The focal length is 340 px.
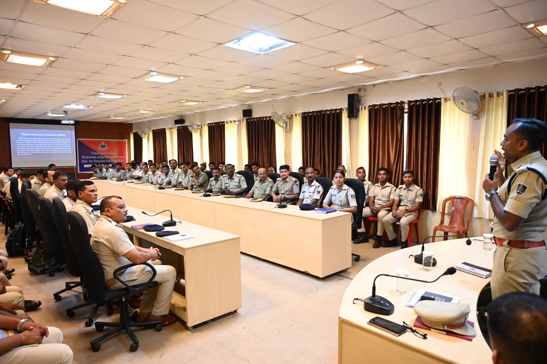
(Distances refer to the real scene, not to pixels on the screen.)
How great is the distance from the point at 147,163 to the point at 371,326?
12.0 m

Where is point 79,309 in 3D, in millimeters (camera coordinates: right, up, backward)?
(-1871, -1229, -3285)

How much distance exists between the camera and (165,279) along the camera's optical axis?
2785 mm

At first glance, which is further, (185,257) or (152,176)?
(152,176)

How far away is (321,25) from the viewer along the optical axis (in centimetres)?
317

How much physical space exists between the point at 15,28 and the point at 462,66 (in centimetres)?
534

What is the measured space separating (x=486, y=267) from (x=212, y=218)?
3.86 metres

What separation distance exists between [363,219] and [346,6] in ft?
12.9

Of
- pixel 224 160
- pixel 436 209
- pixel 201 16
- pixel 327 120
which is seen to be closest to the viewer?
pixel 201 16

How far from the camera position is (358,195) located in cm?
463

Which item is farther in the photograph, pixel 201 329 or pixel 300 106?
pixel 300 106

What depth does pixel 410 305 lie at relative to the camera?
169cm

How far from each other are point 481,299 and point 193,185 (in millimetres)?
6503

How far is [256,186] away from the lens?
21.7 feet

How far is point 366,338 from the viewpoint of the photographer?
1.49 meters

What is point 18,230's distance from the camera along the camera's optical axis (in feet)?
16.4

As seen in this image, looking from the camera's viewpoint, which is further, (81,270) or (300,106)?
(300,106)

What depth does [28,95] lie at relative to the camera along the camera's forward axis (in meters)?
6.95

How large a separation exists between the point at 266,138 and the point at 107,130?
806 centimetres

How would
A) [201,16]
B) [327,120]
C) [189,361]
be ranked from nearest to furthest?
[189,361]
[201,16]
[327,120]

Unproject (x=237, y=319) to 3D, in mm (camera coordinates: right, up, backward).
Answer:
(-318, -1225, -3025)

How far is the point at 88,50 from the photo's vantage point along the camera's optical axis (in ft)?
12.8

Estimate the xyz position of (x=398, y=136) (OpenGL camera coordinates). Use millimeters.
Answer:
(2145, 785, -5836)
